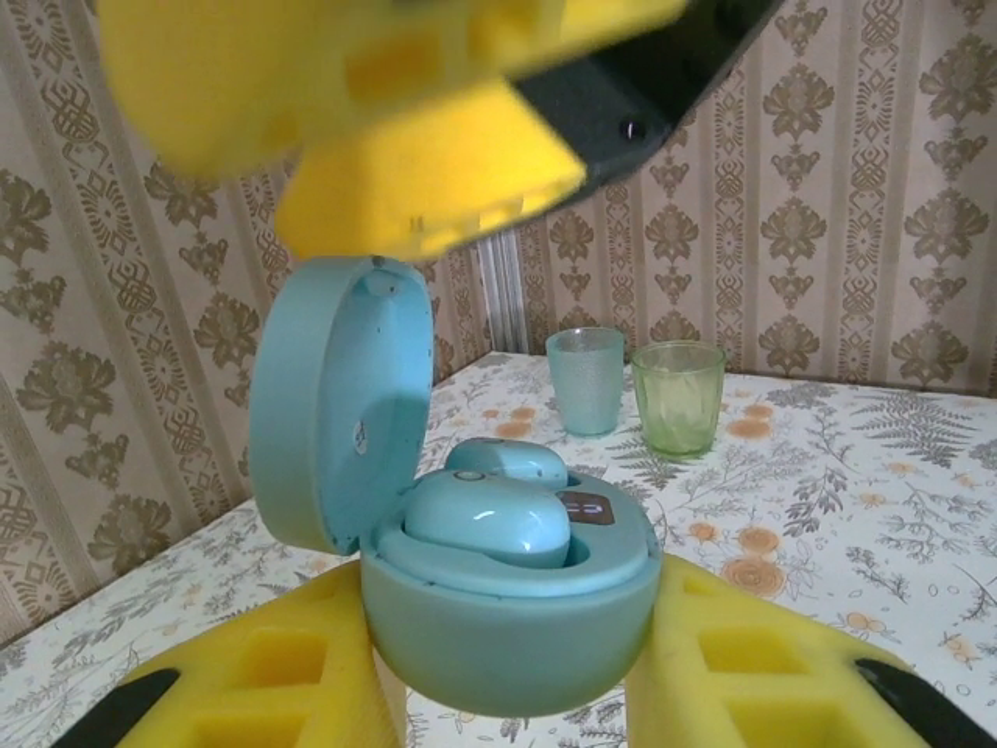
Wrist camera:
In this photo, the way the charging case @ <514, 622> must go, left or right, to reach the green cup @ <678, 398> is right.
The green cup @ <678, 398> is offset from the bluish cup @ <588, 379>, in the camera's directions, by 7.1 centimeters right, 1.6 centimeters down and 6.0 centimeters back.
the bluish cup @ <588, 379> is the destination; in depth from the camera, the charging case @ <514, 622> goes farther
